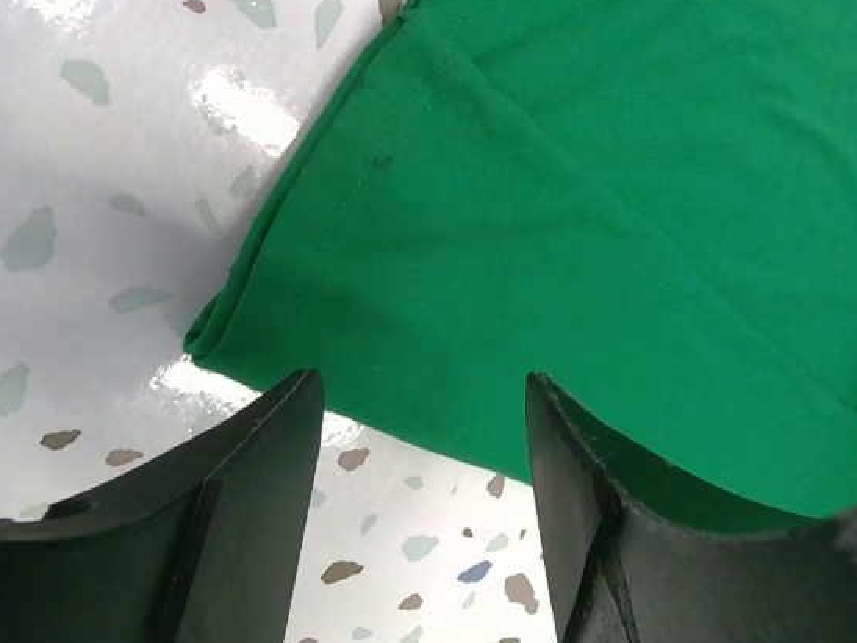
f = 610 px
Compute the distance along the gripper's forward axis from the finger tips to the green cloth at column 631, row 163. 10.7 cm
need to line the fingers up with the green cloth, which way, left or right? right
